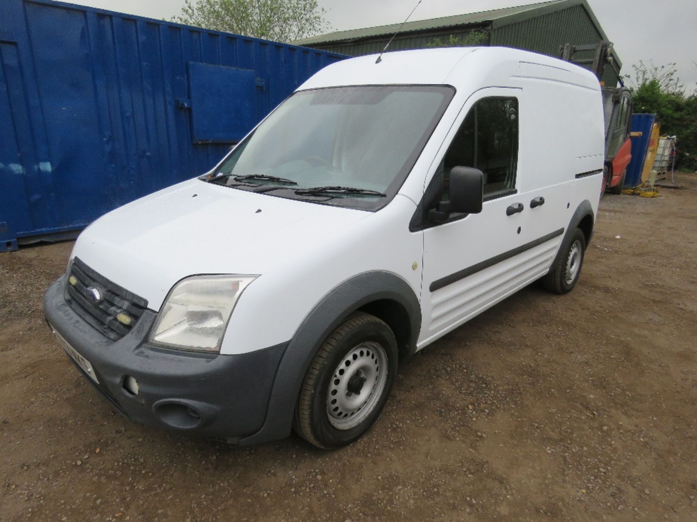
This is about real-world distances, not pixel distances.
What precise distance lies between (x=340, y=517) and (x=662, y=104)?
22678 millimetres

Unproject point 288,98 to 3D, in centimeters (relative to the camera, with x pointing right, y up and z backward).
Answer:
(-45, 121, -332)

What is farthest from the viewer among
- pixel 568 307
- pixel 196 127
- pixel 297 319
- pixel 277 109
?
pixel 196 127

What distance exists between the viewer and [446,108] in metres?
2.50

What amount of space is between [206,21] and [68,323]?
24.9 metres

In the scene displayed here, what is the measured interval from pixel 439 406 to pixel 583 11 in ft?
66.5

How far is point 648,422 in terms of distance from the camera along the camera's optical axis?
2.71 m

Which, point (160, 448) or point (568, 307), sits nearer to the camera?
point (160, 448)

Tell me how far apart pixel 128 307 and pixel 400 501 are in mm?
1513

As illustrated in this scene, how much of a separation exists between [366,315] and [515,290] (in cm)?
187

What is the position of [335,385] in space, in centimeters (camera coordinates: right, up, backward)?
(-6, -62, -222)

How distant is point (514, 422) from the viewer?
265 cm

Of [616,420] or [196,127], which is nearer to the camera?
[616,420]

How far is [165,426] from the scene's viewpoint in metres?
1.84

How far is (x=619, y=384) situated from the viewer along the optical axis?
310 cm

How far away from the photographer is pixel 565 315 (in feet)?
13.8

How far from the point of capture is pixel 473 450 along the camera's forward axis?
7.91 feet

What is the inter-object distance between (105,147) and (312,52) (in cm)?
394

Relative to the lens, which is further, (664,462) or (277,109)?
(277,109)

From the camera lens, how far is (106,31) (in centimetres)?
547

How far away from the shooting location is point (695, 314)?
171 inches

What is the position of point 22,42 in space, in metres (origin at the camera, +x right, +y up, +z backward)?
(-3.59, 2.41, -4.92)

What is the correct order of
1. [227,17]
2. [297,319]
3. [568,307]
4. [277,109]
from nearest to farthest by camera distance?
[297,319] < [277,109] < [568,307] < [227,17]
